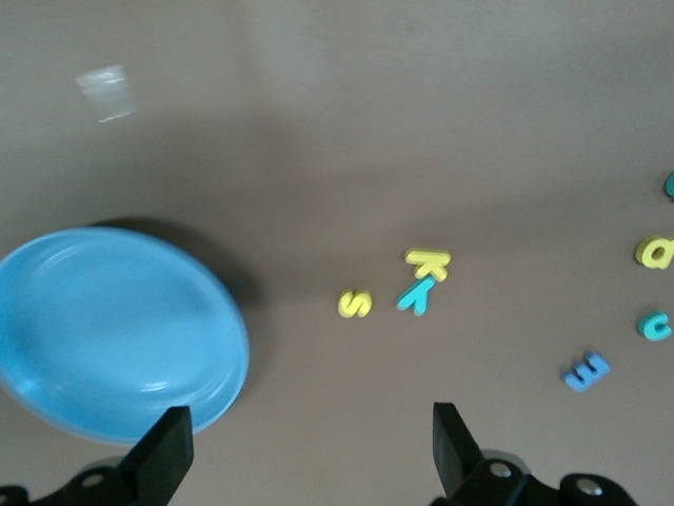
Query: How much distance separates the camera from the blue plate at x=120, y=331? Say it as you would aloud.
Result: Thirty-three centimetres.
Query: Which way should the end effector shift to line up with the blue plate, left or right?
Result: Left.
